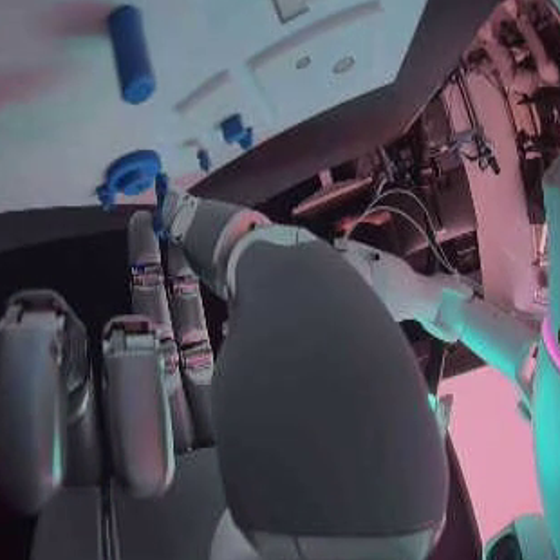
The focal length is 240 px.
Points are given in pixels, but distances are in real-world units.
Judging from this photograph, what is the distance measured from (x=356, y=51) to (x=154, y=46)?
0.178m

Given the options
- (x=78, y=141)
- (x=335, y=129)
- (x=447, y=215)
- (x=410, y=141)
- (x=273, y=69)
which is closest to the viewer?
(x=78, y=141)

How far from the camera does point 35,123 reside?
0.304ft

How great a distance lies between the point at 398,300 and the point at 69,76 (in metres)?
0.493

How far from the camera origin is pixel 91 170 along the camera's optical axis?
18.1 cm

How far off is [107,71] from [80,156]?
88mm

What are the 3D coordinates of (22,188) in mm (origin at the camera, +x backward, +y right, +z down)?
(-129, -218, -71)

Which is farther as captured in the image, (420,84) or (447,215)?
(447,215)

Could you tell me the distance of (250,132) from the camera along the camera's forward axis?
10.16 inches

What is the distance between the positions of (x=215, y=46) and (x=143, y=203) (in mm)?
268

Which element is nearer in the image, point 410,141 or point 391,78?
point 391,78

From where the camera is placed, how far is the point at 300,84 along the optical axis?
0.714 feet

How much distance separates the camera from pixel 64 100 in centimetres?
9.6

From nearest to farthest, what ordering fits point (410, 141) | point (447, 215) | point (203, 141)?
point (203, 141) < point (410, 141) < point (447, 215)

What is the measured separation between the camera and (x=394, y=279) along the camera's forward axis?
0.424 m

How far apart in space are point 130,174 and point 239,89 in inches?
5.11

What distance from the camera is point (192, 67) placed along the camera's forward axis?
5.62 inches

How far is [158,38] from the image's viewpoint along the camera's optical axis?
0.105 m

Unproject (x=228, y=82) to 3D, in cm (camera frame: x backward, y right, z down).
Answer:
(-17.7, -3.7, -13.3)

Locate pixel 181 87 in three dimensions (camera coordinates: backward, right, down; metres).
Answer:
(-0.156, -0.070, -0.121)

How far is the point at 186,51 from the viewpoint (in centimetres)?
12.7

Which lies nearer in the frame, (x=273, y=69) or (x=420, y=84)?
(x=273, y=69)

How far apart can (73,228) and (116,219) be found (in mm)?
78
